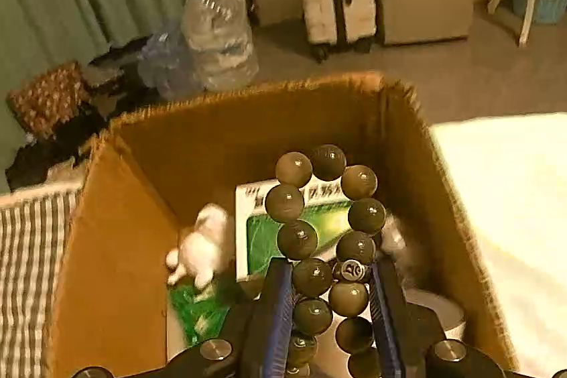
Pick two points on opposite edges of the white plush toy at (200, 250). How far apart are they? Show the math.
True size: about 4.5 cm
Edge pixels: (183, 237), (226, 269)
Apparent size = sqrt((226 - 183)^2 + (269 - 237)^2) = 54 px
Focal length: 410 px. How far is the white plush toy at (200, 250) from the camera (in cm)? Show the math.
Depth = focal length * true size / apparent size = 410 * 4.5 / 54 = 34.2 cm
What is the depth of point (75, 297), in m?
0.206
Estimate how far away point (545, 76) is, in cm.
146.0
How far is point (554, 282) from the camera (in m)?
0.311
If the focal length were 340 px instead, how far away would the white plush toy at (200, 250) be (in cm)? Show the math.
Depth = focal length * true size / apparent size = 340 * 4.5 / 54 = 28.3 cm
